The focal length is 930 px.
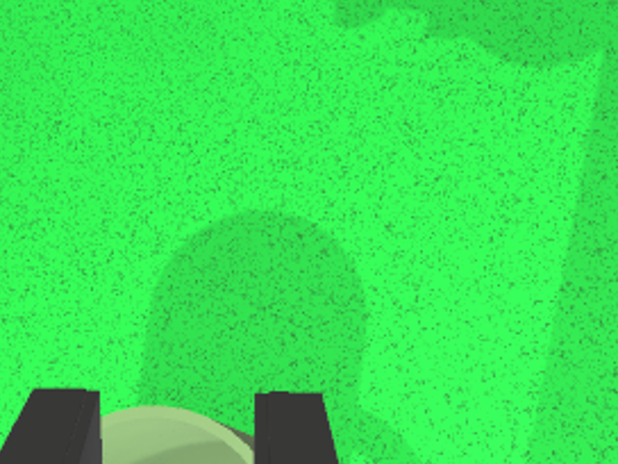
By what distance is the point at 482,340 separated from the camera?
1.039 ft

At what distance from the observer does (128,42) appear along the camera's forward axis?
1.222 ft

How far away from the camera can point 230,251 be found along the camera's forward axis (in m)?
0.340

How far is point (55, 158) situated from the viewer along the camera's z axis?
0.362 meters

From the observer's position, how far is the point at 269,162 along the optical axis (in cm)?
34.7

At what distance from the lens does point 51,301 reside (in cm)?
34.5

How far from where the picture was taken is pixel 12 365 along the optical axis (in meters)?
0.340

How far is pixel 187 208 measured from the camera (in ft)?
1.139

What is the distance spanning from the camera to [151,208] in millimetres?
350

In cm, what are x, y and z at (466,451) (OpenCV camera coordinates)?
(5.0, 7.0, 30.7)
